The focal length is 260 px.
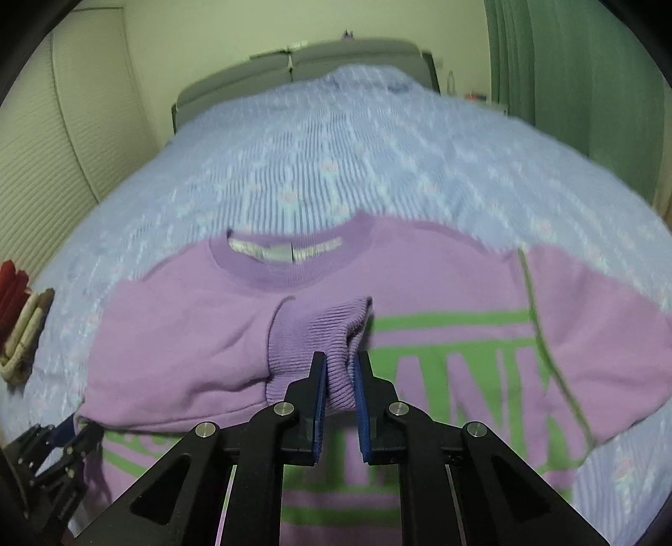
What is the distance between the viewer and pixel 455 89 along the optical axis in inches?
53.65

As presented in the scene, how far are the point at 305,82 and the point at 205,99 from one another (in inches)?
27.45

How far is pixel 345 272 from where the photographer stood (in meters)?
0.18

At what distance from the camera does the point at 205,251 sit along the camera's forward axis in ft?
0.70

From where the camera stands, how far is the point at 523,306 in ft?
0.44

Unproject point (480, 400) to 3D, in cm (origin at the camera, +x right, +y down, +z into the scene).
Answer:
(7.1, 5.7, 10.8)

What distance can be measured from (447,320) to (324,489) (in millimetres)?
115

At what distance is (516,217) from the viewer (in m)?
0.20

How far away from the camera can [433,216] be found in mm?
211

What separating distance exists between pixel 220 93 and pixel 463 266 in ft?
5.93

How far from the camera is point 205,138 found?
70.4 centimetres

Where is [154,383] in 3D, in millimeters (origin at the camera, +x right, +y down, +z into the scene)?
(-115, 59, 122)

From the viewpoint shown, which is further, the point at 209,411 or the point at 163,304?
the point at 163,304

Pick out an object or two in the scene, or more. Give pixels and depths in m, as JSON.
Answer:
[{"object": "collar", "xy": [290, 260], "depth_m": 0.198}]

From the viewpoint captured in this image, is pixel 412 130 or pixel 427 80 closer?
pixel 412 130

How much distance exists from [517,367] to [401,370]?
6.6 centimetres

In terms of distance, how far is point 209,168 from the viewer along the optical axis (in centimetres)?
40.1

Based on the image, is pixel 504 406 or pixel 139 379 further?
pixel 139 379
